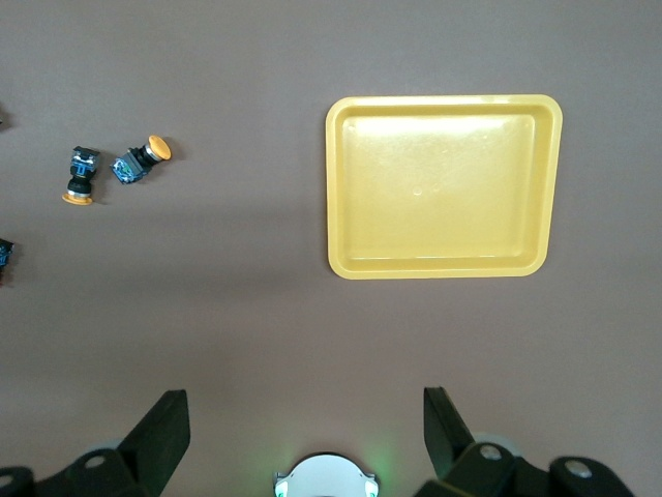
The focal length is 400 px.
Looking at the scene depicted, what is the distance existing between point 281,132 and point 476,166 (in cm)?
29.4

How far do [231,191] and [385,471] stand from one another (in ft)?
1.881

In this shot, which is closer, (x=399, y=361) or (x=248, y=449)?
(x=399, y=361)

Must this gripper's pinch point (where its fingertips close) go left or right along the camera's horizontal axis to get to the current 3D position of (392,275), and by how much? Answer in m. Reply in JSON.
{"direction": "right", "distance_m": 0.101}

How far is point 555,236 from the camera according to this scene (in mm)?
625

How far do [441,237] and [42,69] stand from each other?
63.3 centimetres

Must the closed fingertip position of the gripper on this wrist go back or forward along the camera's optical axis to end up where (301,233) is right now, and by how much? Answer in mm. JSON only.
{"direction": "forward", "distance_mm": 461}

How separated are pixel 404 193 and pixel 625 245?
36.4 cm

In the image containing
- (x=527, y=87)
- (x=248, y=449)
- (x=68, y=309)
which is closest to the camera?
(x=527, y=87)

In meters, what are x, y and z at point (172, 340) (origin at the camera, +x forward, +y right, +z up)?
(0.670, -0.271, -0.151)

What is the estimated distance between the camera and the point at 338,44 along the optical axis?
1.827 feet

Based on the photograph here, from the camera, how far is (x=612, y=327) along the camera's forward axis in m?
0.664

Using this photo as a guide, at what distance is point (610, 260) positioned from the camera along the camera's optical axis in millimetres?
635

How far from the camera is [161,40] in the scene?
55.7 cm

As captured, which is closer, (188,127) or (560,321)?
(188,127)

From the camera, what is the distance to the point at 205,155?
0.596m

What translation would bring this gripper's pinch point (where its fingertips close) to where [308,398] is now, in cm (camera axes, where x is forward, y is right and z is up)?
(53.3, -3.2, -19.8)

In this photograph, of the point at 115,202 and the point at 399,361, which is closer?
the point at 115,202

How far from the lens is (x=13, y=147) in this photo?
1.948ft

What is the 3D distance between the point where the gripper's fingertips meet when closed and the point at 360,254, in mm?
475

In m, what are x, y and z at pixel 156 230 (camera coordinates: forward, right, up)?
(0.624, -0.277, 0.031)

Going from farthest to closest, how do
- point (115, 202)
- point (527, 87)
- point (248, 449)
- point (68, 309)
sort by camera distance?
point (248, 449), point (68, 309), point (115, 202), point (527, 87)

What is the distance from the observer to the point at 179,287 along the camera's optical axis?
2.123 ft

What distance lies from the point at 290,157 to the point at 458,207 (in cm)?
26.7

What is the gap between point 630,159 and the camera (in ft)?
1.955

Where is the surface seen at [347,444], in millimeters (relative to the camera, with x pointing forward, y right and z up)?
(721, 25, -352)

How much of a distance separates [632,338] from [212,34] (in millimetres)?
817
